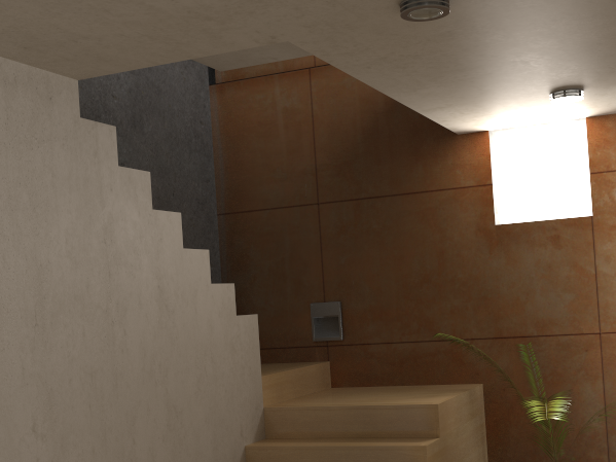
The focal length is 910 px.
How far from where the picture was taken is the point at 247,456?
4.98 metres

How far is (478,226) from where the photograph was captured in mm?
5774

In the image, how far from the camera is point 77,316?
3.83 m

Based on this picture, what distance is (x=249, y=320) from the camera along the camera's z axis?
5.18 m

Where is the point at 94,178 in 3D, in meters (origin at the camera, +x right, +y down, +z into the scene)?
(-0.93, -0.23, 4.03)

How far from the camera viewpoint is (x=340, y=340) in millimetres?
6112

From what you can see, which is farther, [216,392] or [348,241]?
[348,241]

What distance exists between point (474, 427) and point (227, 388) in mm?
1585

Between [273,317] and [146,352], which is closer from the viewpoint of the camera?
[146,352]

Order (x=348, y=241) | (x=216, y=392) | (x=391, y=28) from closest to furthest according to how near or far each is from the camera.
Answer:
(x=391, y=28) < (x=216, y=392) < (x=348, y=241)

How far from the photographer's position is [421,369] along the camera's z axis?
5.89 m

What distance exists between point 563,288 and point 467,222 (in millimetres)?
734

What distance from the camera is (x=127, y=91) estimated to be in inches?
225

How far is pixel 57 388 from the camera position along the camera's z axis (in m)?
3.67

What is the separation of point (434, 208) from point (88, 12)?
127 inches

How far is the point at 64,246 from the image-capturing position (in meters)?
3.80

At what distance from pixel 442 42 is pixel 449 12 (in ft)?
1.27

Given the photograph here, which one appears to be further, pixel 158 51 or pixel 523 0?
pixel 158 51

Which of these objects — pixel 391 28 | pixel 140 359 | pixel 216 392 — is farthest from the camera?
pixel 216 392

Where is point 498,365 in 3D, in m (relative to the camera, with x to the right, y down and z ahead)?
(1.12, 0.79, 5.28)

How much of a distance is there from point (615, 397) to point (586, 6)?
9.32 ft

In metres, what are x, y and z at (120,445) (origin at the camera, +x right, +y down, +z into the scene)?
(-0.82, 0.94, 4.00)

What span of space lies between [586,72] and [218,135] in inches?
117
